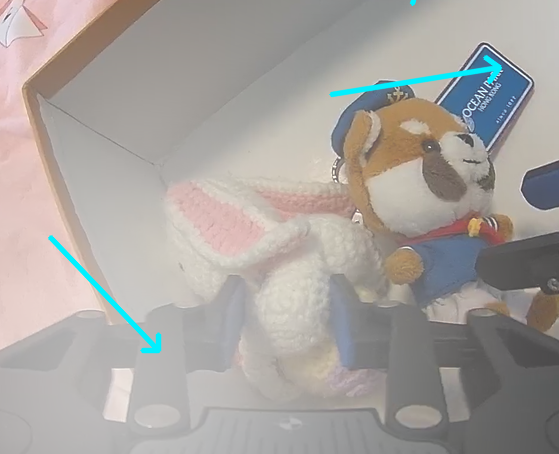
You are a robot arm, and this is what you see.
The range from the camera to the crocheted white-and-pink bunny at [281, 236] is 16 cm.
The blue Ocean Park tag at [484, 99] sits 21 cm from the camera.
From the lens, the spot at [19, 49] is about 31 cm away.
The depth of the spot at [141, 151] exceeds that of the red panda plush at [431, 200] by 8 cm.
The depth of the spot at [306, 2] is 23 cm.
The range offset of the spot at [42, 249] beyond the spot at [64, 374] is 18 cm.
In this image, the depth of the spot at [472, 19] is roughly 23 cm.
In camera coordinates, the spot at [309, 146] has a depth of 24 cm.
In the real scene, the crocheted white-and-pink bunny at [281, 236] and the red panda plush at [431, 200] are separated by 6 cm, point to point.
